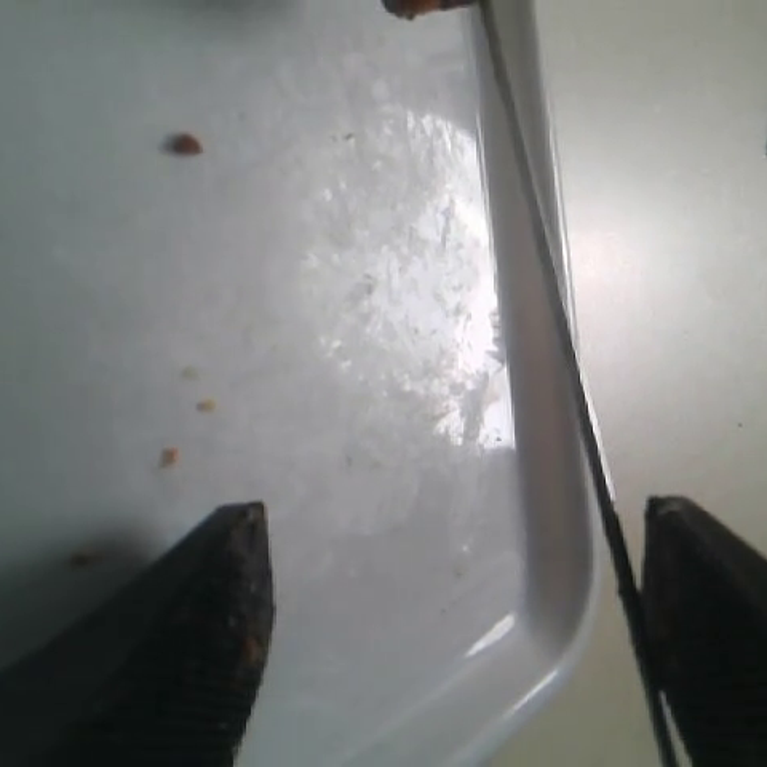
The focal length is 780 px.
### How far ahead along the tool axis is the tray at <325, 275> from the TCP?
Roughly 0.041 meters.

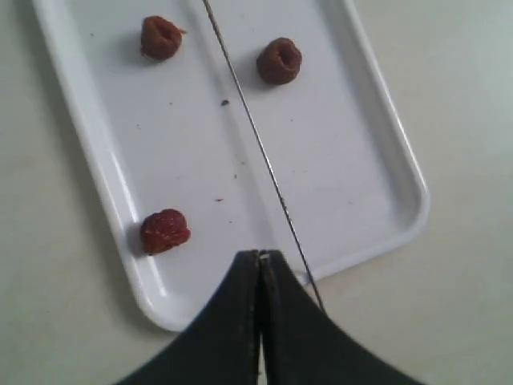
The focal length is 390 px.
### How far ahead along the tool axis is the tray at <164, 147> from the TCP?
Roughly 0.142 meters.

